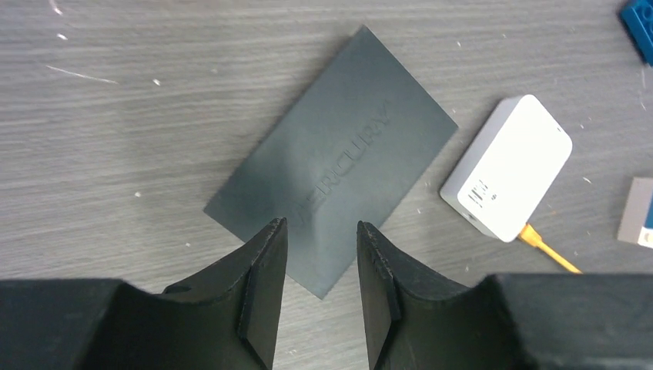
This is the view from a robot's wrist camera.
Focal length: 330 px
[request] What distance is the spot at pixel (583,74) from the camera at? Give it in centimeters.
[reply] 29.7 cm.
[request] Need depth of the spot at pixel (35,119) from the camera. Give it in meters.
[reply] 0.196 m.
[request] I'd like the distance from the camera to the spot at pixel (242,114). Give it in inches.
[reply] 8.9 in.
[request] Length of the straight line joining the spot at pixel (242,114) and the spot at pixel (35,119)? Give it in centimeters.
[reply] 12.0 cm.
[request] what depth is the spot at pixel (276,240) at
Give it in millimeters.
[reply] 115 mm.
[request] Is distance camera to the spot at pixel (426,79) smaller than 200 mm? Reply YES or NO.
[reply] NO.
